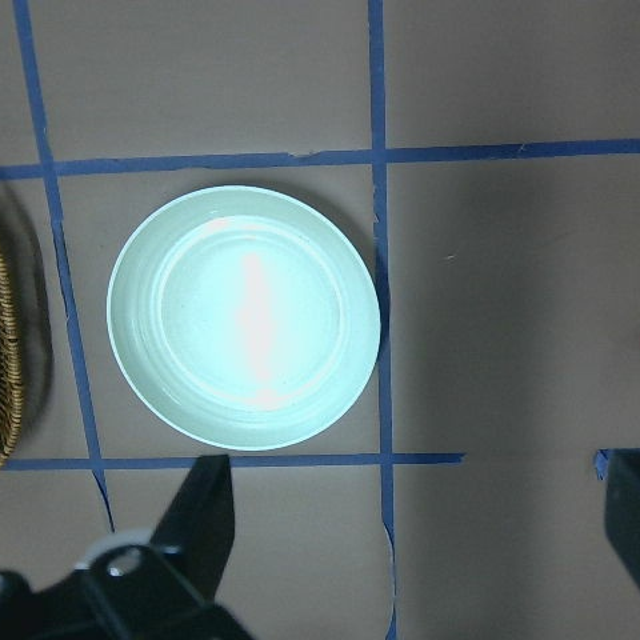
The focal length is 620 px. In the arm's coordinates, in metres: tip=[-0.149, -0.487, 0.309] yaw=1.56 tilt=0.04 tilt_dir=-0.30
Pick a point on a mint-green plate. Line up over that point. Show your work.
Mint-green plate: pixel (246, 315)
Where the gripper would land: (403, 266)
Error right in the picture ≈ -0.119 m
Error up in the picture ≈ -0.034 m
Picture right, in the arm's axes = (cos(yaw), sin(yaw)) = (cos(1.56), sin(1.56)) = (0.011, 1.000)
Picture up, in the arm's axes = (-sin(yaw), cos(yaw)) = (-1.000, 0.011)
Move = error right × picture right + error up × picture up = -0.119 × (0.011, 1.000) + (-0.034) × (-1.000, 0.011) = (0.033, -0.119) m
Target = tip + move = (-0.149, -0.487) + (0.033, -0.119) = (-0.116, -0.606) m
Distance to move = √(0.033² + (-0.119)²) = 0.123 m
Lined up to begin with (within 0.02 m)? 0.123 ≥ 0.02, so no
